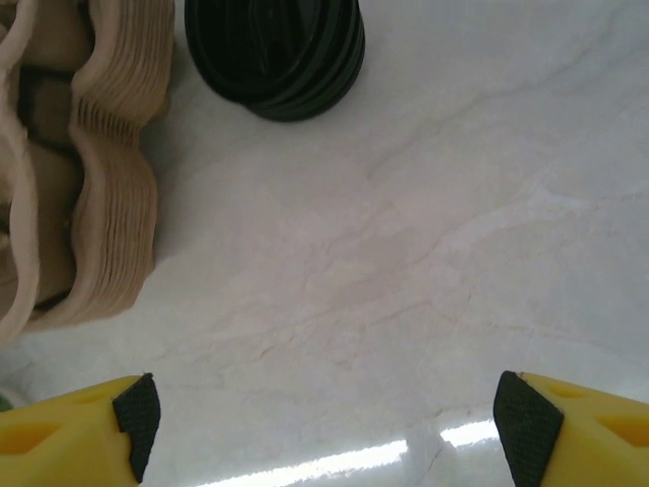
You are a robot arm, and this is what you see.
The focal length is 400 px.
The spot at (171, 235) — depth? 10.6 inches
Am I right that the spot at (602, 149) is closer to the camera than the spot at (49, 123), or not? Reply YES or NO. NO
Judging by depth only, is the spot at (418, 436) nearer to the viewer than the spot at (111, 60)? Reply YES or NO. NO
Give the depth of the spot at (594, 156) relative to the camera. 9.1 inches
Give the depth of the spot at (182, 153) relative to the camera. 10.6 inches
